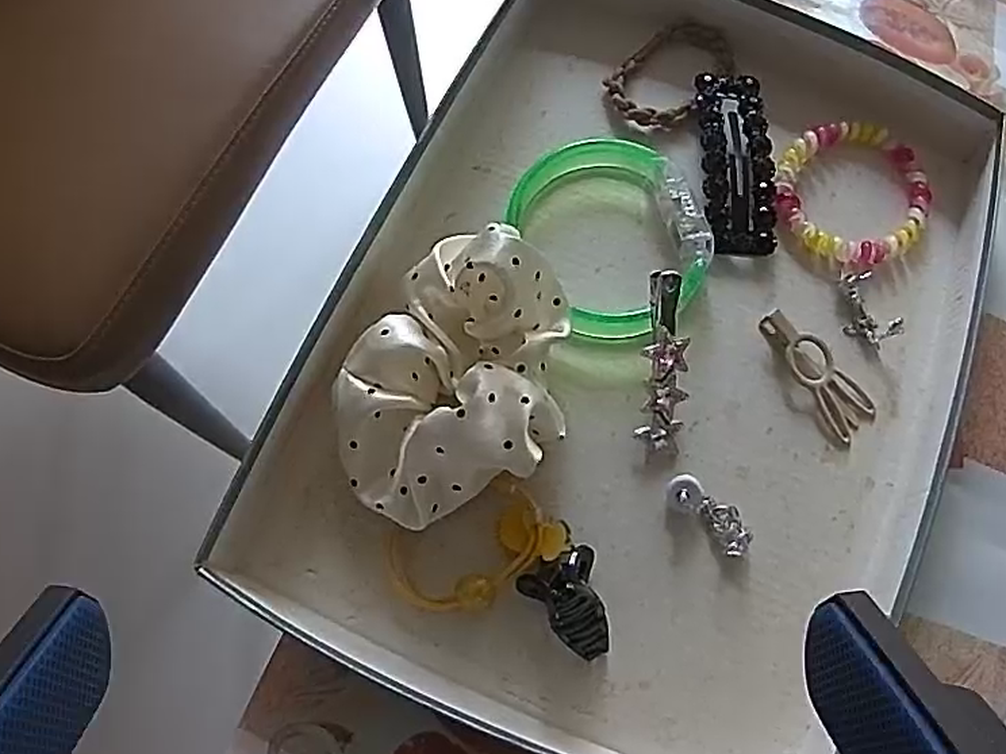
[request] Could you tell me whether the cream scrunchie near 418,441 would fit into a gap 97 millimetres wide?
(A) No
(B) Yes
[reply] (B) Yes
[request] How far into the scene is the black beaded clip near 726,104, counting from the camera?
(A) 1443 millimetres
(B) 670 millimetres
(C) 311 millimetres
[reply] (C) 311 millimetres
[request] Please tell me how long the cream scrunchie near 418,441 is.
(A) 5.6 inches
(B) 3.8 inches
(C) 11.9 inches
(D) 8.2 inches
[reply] (B) 3.8 inches
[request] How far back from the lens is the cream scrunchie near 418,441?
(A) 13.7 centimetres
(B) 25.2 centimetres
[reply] (B) 25.2 centimetres
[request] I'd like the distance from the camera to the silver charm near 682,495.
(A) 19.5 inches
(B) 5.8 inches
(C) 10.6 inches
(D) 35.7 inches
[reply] (C) 10.6 inches
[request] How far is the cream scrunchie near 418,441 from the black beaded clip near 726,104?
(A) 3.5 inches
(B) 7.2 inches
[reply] (B) 7.2 inches
